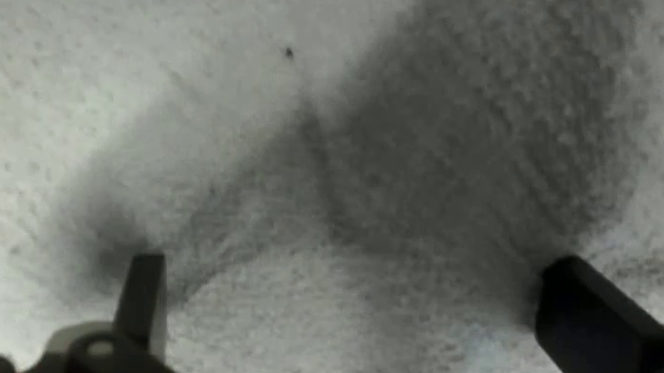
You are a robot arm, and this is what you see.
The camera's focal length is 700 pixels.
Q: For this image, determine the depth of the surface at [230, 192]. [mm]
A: 151 millimeters from the camera.
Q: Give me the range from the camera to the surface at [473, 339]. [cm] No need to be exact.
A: 18 centimeters.
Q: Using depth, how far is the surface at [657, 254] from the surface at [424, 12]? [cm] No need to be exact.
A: Close to 8 centimeters.
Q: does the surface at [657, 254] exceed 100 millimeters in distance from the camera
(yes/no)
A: yes
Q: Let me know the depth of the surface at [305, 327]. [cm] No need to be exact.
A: That's 17 centimeters.
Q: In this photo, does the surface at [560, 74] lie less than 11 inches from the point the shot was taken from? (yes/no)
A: yes
